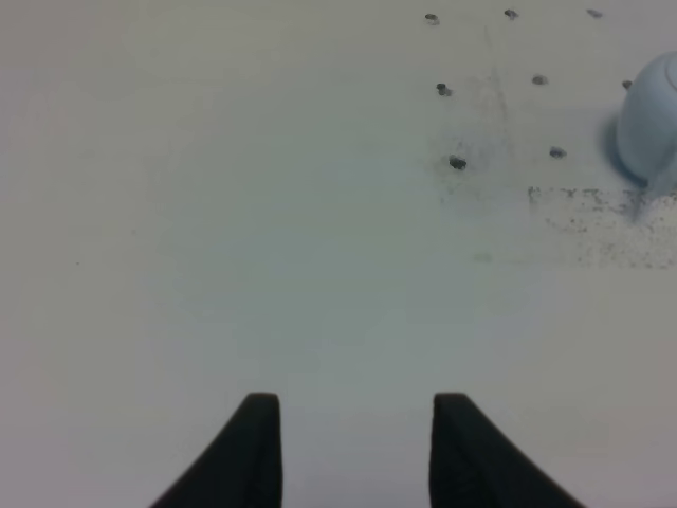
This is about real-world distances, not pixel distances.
As the crow flies, the spot at pixel (570, 334) to the spot at pixel (380, 285) is 0.11 metres.
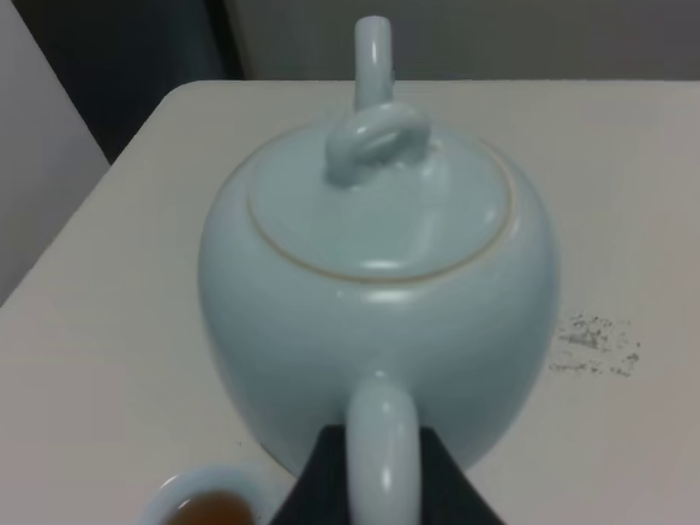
As the crow flies, the spot at pixel (196, 302) to the spot at pixel (352, 6) is 0.50 metres.
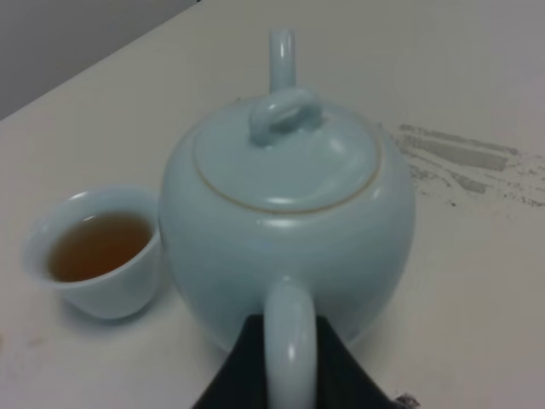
As the crow flies, the spot at pixel (20, 52) to the spot at pixel (207, 393) is 0.53 metres.
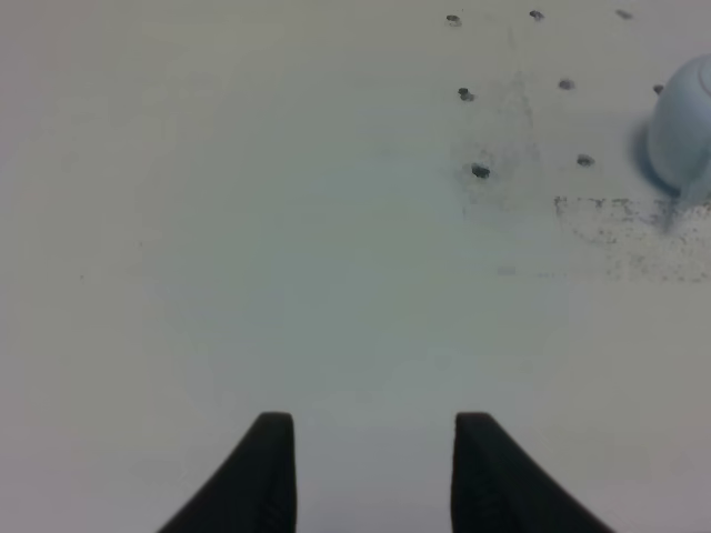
As the crow flies, the spot at pixel (404, 90) to the spot at pixel (381, 419) is 0.23 metres.
